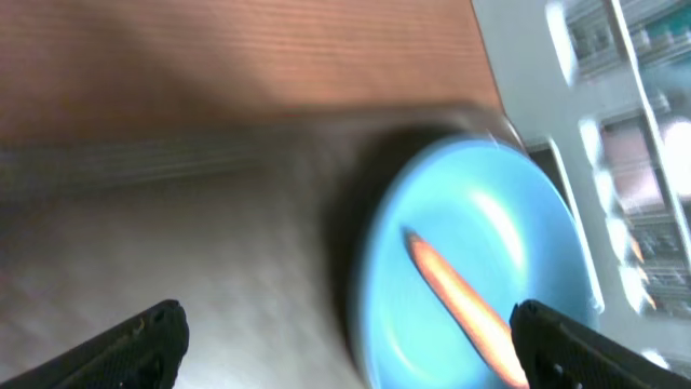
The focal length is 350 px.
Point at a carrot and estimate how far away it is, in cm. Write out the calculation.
Position in the image: (488, 331)
Opposite edges: (455, 318), (481, 299)
Span in the image = sqrt((481 - 455)**2 + (318 - 299)**2) = 32 px
Physical span ~ 2.3 cm
Distance = focal length * physical span / span in the image = 350 * 2.3 / 32 = 25.2 cm
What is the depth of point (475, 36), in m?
0.319
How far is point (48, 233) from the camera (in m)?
0.151
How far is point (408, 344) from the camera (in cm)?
23.2
